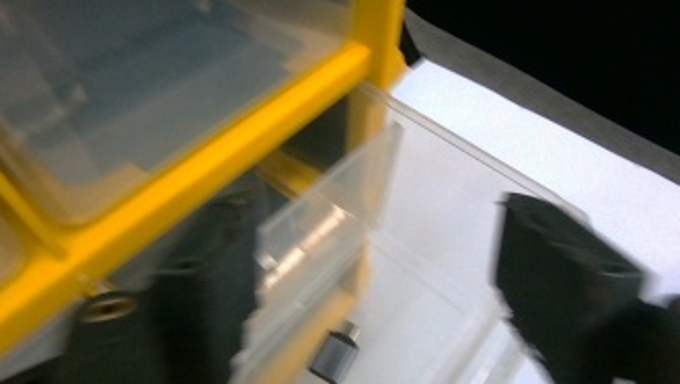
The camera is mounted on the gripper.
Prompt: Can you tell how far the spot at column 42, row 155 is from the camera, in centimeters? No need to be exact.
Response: Close to 10cm.

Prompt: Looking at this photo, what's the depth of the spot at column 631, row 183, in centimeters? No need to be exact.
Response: Somewhere near 42cm.

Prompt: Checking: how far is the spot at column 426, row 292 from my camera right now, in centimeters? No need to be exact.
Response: Close to 34cm.

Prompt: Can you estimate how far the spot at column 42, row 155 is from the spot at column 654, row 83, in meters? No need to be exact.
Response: Somewhere around 1.41m.

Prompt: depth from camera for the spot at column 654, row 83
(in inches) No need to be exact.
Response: 46in.

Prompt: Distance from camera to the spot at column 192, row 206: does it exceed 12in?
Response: No

